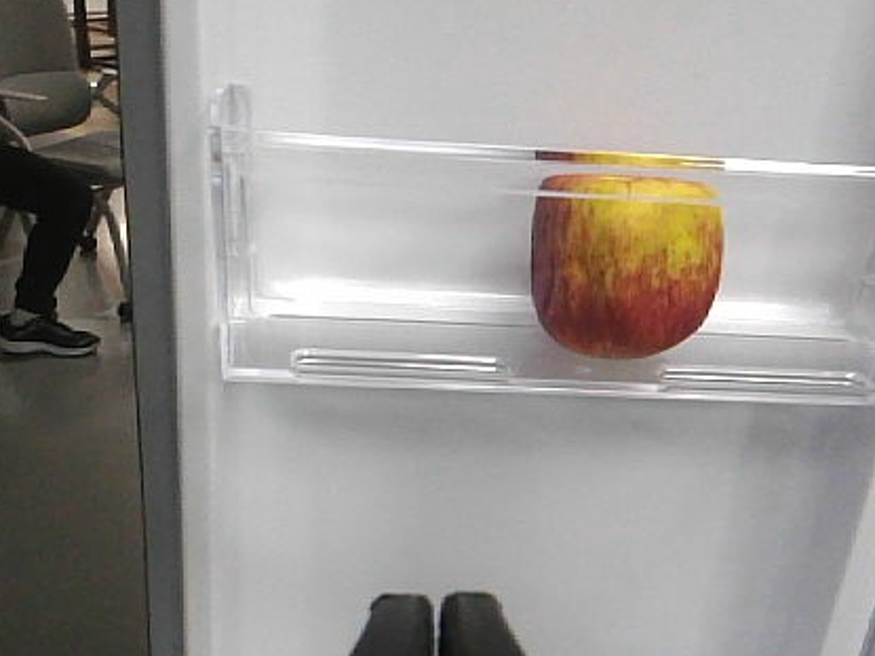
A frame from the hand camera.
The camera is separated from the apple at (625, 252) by 35 centimetres.
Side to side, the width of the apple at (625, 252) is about 6 centimetres.
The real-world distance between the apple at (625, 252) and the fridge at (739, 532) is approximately 19 centimetres.
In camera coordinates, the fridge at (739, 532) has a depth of 48 centimetres.
